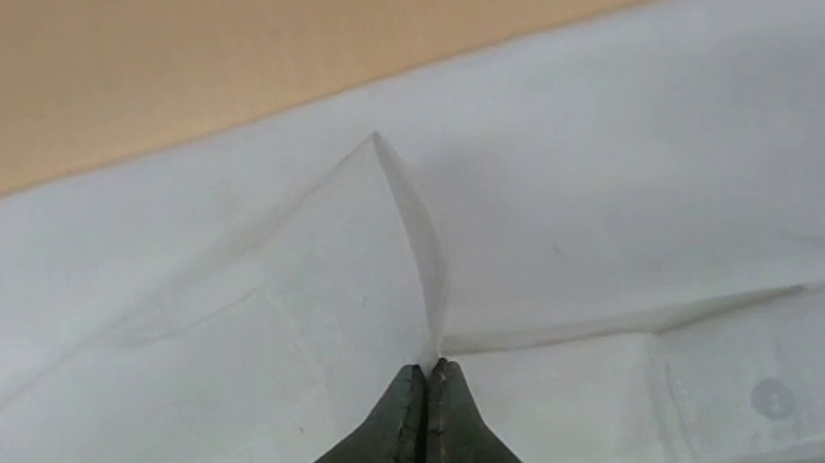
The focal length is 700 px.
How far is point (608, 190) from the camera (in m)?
0.23
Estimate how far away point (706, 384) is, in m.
0.24
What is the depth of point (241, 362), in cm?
23.6
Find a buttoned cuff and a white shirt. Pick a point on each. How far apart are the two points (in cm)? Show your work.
Buttoned cuff: at (762, 398), depth ~ 23.8 cm
White shirt: at (594, 199), depth ~ 22.9 cm
Offset in the image plane ~ 9.1 cm
Depth offset = 23.8 - 22.9 = 0.9 cm
Straight-line distance = sqrt(offset in the image plane**2 + depth offset**2) = sqrt(9.1**2 + 0.9**2) = 9.1 cm
